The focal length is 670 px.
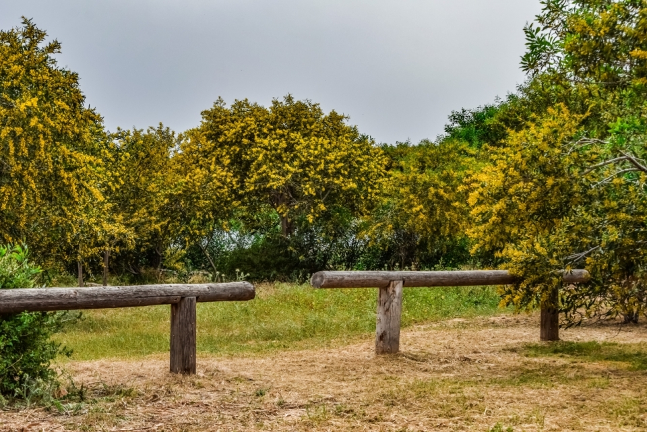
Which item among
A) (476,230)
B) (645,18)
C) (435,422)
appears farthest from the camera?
(476,230)

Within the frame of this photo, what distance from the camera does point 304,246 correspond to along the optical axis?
23328 millimetres

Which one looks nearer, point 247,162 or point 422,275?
point 422,275

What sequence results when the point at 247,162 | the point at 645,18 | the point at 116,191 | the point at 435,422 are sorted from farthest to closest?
the point at 247,162 → the point at 116,191 → the point at 645,18 → the point at 435,422

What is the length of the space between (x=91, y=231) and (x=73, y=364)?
264 inches

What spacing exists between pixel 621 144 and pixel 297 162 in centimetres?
1624

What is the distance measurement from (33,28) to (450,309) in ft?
33.2

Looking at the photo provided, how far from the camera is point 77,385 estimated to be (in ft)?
21.0

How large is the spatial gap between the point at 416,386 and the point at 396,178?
16.2 meters

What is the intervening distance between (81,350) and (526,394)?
7058 millimetres

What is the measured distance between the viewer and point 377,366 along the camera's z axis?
7789 millimetres

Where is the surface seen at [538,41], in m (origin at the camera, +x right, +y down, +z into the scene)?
(2.45, -1.99, 7.60)

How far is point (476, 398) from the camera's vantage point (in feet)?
19.5

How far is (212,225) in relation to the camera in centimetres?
2245

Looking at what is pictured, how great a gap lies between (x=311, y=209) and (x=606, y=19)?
53.8ft

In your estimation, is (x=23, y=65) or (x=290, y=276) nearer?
(x=23, y=65)

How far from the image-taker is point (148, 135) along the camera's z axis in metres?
22.1

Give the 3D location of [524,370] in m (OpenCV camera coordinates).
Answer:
(2.33, 1.79, 7.73)

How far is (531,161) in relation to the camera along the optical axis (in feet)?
23.1

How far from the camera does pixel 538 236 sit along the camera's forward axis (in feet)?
25.2

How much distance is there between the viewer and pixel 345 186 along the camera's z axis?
22547mm

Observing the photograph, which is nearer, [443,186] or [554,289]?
[554,289]

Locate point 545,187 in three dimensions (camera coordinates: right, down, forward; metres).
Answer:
(2.34, -0.30, 7.02)
